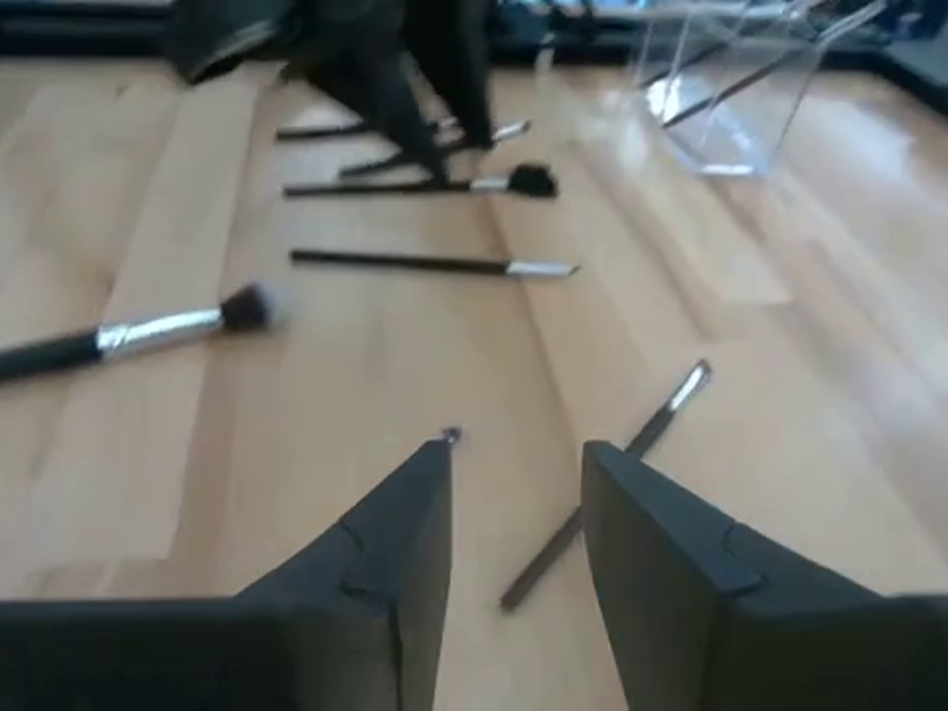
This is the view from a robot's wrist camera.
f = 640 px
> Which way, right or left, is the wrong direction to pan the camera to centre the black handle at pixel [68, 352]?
Right
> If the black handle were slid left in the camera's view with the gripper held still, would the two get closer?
No
